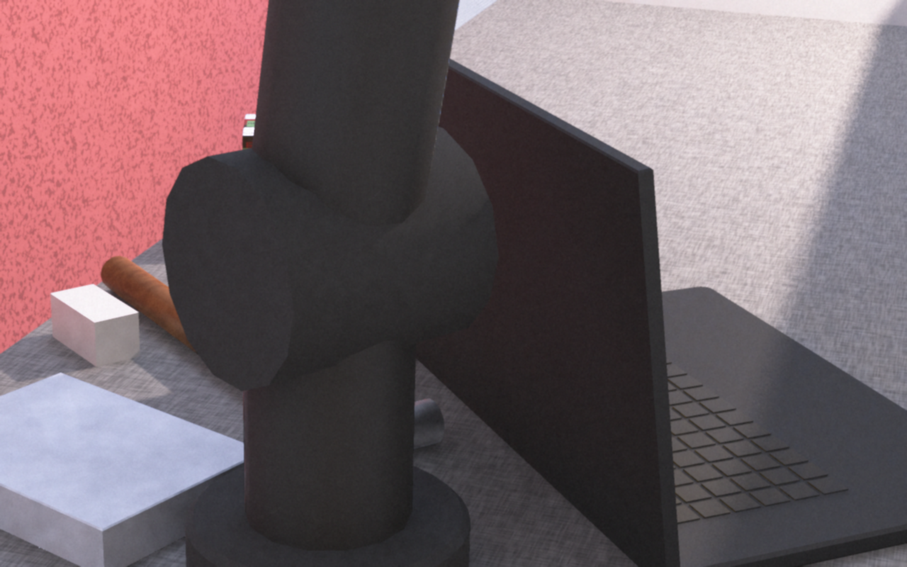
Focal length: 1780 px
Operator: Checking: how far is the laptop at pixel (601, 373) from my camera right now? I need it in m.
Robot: 0.895 meters
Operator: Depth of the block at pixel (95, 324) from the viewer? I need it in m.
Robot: 1.132 meters
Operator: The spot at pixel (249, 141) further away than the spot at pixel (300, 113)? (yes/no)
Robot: yes
